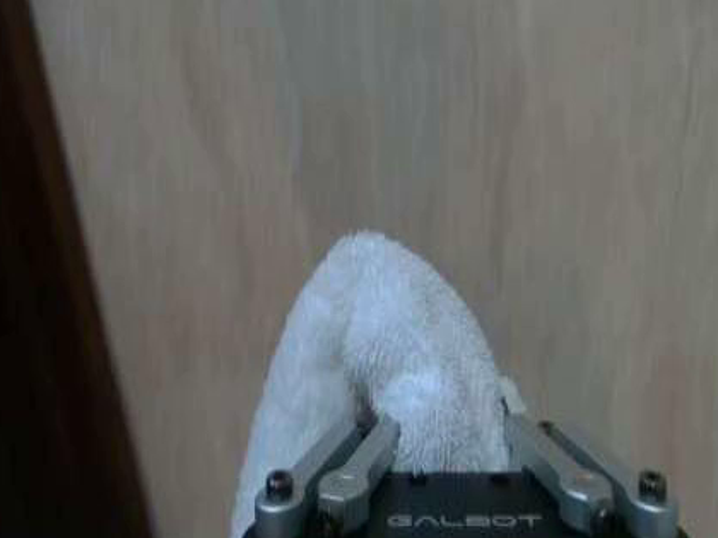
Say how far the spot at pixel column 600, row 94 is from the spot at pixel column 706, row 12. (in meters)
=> Roughly 0.050m in a straight line.
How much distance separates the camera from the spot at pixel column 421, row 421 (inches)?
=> The spot at pixel column 421, row 421 sits about 6.2in away.
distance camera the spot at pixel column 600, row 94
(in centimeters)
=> Approximately 23.1cm.
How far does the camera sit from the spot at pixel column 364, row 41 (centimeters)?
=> That's 23.5cm.
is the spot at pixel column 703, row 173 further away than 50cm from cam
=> No
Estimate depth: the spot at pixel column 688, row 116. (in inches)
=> Approximately 9.0in.
